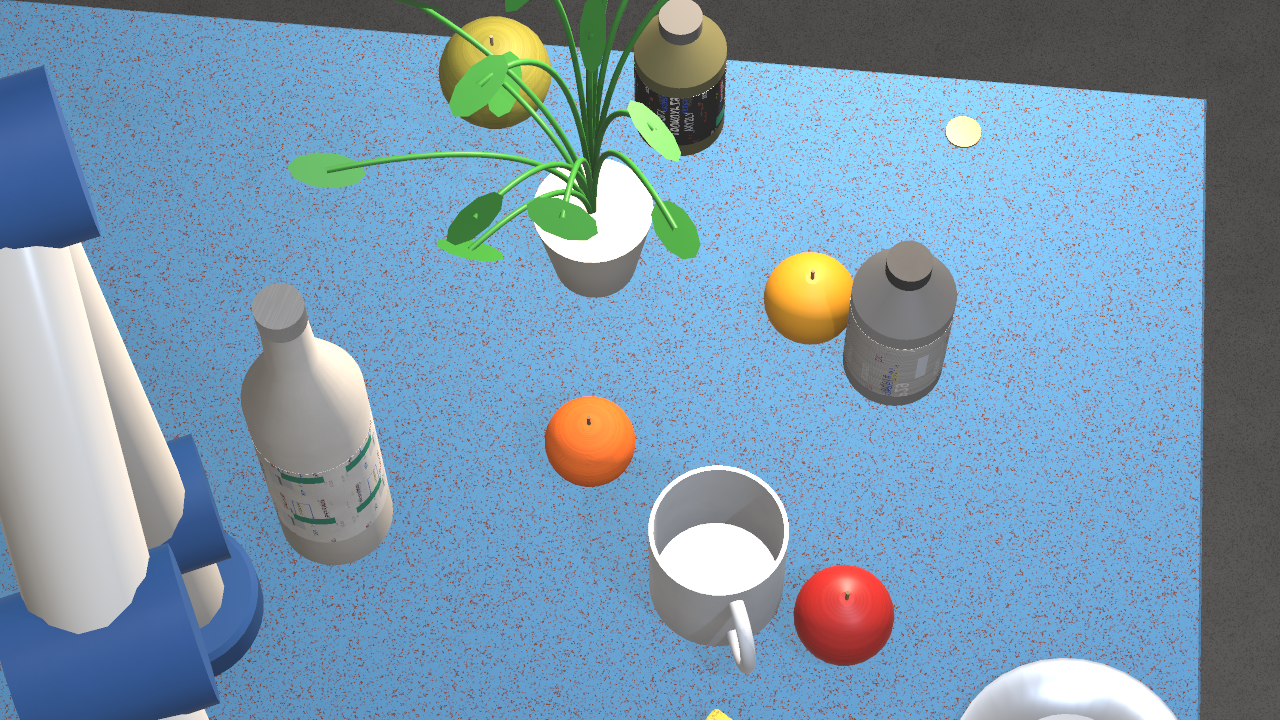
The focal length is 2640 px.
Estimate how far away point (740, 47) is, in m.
2.998
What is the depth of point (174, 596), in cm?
121.6
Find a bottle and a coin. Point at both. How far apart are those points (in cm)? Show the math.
Bottle: at (683, 74), depth ≈ 181.6 cm
Coin: at (963, 132), depth ≈ 190.7 cm
Difference in the image plane ≈ 20.6 cm
Depth difference = 190.7 - 181.6 = 9.1 cm
Straight-line distance = sqrt(difference in the image plane^2 + depth difference^2) = sqrt(20.6^2 + 9.1^2) = 22.5 cm
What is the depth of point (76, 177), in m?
1.137
